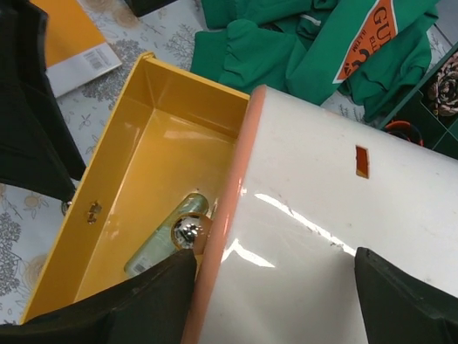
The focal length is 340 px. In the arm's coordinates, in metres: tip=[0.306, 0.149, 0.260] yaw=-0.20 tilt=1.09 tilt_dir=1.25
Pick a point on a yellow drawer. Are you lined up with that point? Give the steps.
Yellow drawer: at (166, 147)
Going straight down, the gripper lands at: (274, 256)
Error right in the picture ~ -0.066 m
Error up in the picture ~ 0.104 m
Picture right, in the arm's axes = (cos(yaw), sin(yaw)) = (cos(-0.20), sin(-0.20)) = (0.980, -0.199)
Picture up, in the arm's axes = (-sin(yaw), cos(yaw)) = (0.199, 0.980)
Move = error right * picture right + error up * picture up = -0.066 * (0.980, -0.199) + 0.104 * (0.199, 0.980) = (-0.044, 0.115) m
New position = tip + move = (0.306, 0.149) + (-0.044, 0.115) = (0.262, 0.264) m
Length of the move = sqrt((-0.044)**2 + 0.115**2) = 0.123 m
Lined up (within 0.02 m)? 0.123 >= 0.02, so no
